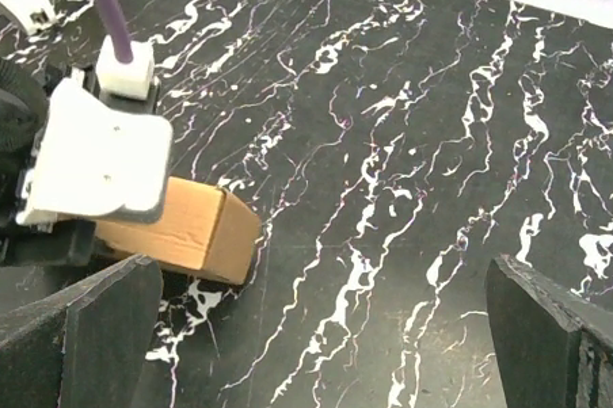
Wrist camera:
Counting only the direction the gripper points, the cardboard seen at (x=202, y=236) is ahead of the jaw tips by 5.0 inches.
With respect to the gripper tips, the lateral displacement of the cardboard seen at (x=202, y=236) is 3.1 inches to the left.
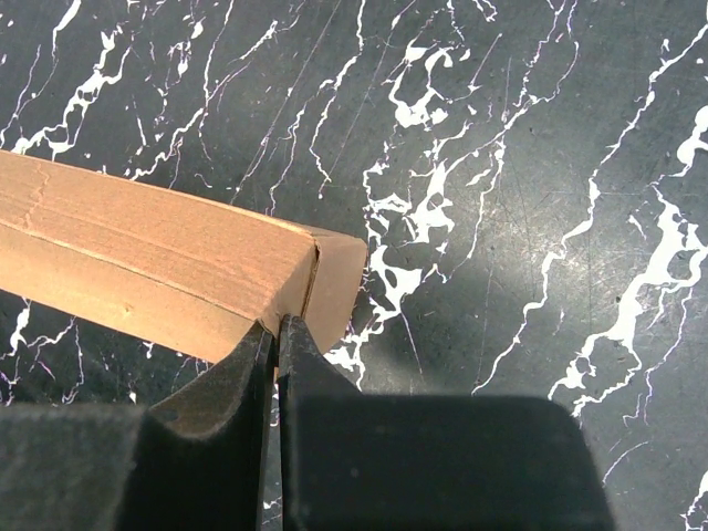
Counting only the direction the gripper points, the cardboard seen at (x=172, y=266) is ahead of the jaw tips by 0.6 inches.
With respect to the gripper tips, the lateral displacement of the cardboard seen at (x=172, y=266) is 1.3 inches to the left.
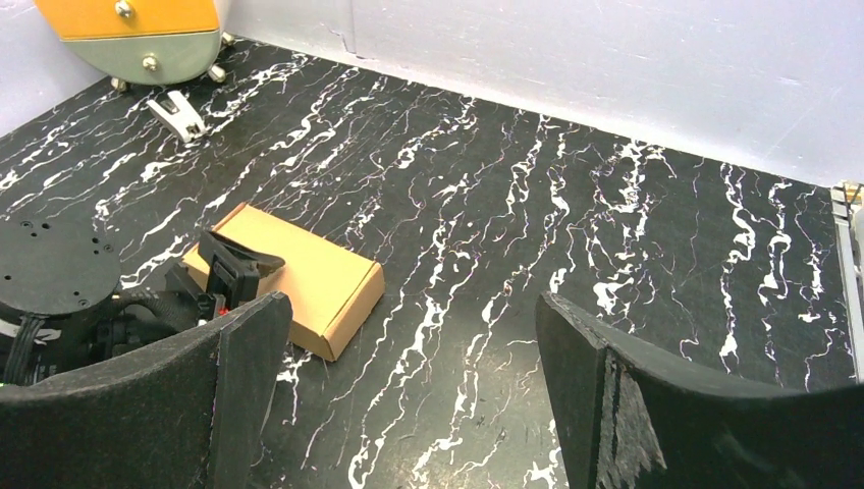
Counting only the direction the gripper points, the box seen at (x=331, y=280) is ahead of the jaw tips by 6.6 inches.
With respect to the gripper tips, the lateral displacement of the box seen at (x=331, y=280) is 3.4 inches to the left.
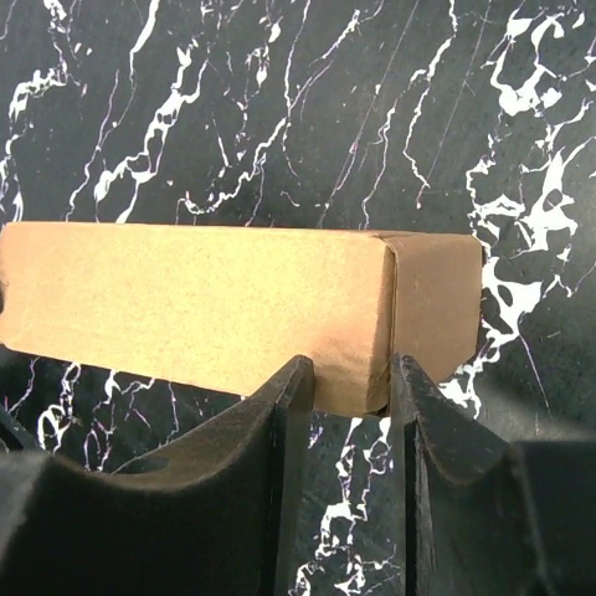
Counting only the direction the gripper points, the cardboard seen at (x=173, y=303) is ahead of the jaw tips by 1.2 inches.
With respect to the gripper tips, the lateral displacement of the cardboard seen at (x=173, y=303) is 2.3 inches to the left.
